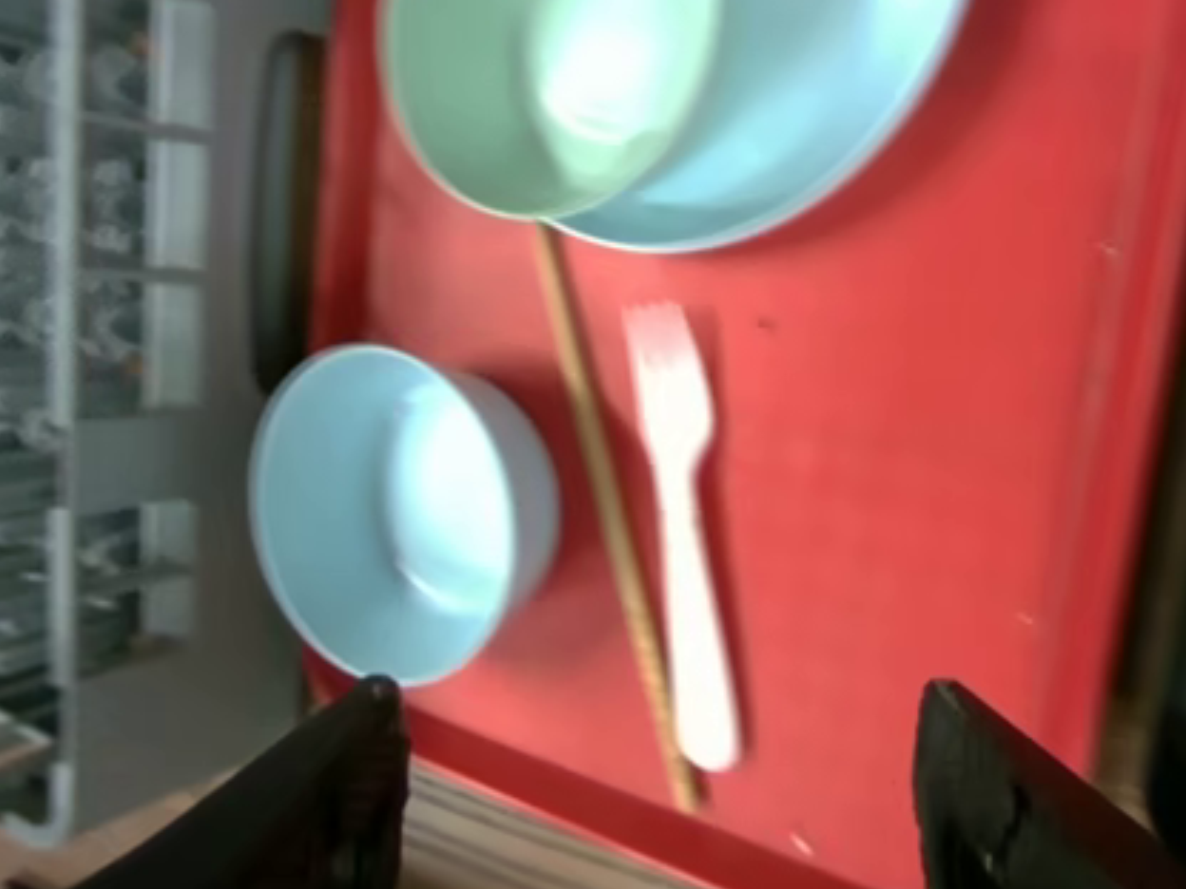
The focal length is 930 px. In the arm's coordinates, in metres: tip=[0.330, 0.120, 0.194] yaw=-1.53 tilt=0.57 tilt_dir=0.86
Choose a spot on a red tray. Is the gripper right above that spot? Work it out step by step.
Red tray: pixel (936, 329)
Spot straight below the gripper: (949, 468)
Error right in the picture: about -0.004 m
Error up in the picture: about 0.041 m
Picture right, in the arm's axes = (cos(yaw), sin(yaw)) = (cos(-1.53), sin(-1.53)) = (0.041, -0.999)
Picture up, in the arm's axes = (-sin(yaw), cos(yaw)) = (0.999, 0.041)
Move = error right * picture right + error up * picture up = -0.004 * (0.041, -0.999) + 0.041 * (0.999, 0.041) = (0.041, 0.006) m
New position = tip + move = (0.330, 0.120) + (0.041, 0.006) = (0.371, 0.126) m
Distance to move = sqrt(0.041^2 + 0.006^2) = 0.041 m
Lined up (within 0.02 m)? 0.041 >= 0.02, so no
